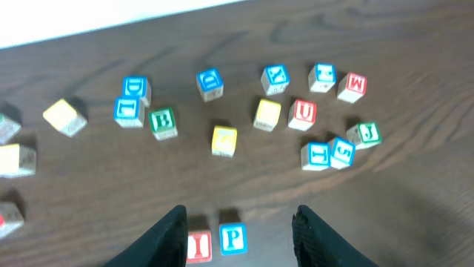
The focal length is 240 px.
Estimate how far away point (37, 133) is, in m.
0.316
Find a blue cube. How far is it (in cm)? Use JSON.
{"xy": [232, 232], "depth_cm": 27.8}
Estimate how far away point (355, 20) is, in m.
0.442
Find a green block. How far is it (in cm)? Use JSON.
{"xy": [161, 116], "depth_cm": 31.2}
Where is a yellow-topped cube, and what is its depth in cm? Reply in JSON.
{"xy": [224, 137], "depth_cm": 31.2}
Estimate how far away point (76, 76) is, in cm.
34.7
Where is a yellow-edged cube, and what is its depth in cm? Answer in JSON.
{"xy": [68, 122], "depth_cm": 29.7}
